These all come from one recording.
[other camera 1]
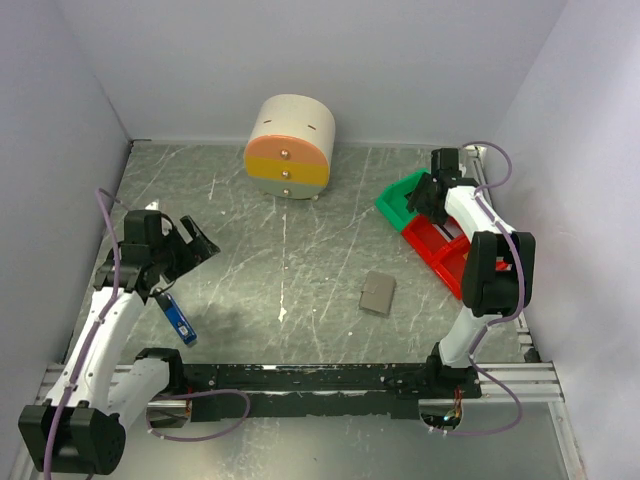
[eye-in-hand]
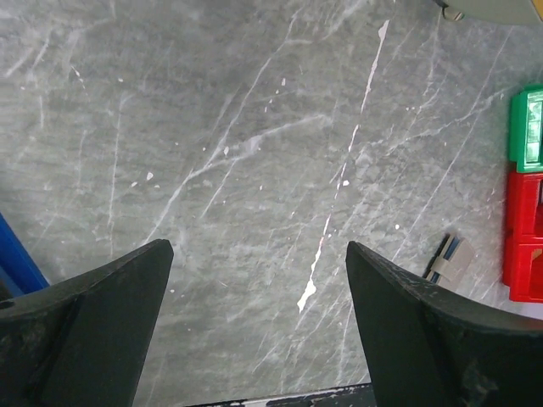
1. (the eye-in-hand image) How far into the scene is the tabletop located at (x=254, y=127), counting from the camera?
Approx. 11.7 inches
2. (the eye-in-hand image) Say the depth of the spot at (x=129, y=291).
Approx. 4.3 inches
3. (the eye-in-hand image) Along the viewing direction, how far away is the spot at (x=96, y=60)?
Approx. 8.9 inches
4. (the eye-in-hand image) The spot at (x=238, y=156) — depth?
Approx. 11.6 inches
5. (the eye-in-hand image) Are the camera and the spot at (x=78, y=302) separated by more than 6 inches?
No
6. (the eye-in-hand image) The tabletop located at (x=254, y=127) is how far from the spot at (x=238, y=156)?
Approx. 1.2 inches
